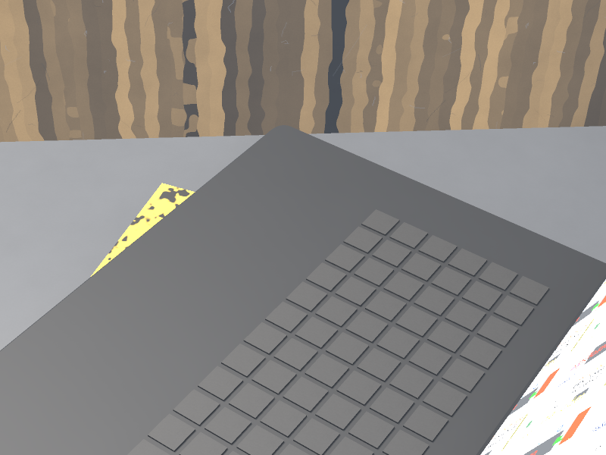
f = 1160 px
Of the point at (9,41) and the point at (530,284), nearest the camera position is the point at (530,284).
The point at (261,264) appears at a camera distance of 641 mm.
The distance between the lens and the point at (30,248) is 662 mm.
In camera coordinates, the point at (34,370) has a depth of 576 mm.
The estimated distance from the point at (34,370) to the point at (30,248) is 106 mm.
